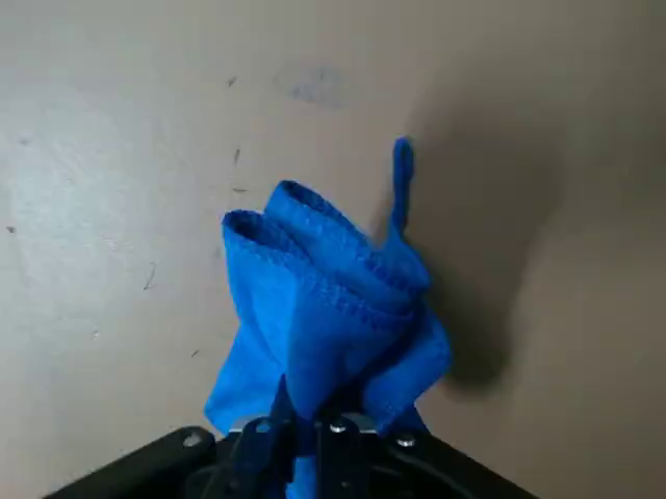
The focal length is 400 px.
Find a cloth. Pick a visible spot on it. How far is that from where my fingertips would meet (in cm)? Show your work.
Where the fingertips would meet: at (312, 392), depth: about 15.6 cm
Cloth: at (336, 317), depth: about 12.5 cm
Ahead = object depth - fingertip depth = 12.5 - 15.6 = -3.1 cm
Right of the fingertips: about 0.9 cm
Down from the fingertips: about -3.4 cm
Straight-line distance = sqrt(ahead^2 + right^2 + down^2) = sqrt((-3.1)^2 + 0.9^2 + (-3.4)^2) = 4.7 cm
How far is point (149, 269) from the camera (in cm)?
23.7
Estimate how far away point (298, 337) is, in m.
0.126
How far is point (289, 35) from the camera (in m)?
0.190
